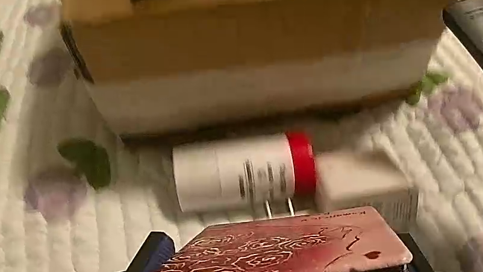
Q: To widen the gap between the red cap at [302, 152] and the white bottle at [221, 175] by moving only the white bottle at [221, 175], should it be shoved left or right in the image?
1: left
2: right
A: 1: left
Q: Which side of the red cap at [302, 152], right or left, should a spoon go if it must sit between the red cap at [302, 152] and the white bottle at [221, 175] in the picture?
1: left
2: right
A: 1: left
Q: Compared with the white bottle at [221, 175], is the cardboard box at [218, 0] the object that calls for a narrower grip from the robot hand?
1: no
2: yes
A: 1: no
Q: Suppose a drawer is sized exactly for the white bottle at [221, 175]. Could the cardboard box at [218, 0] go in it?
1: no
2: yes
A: 1: no
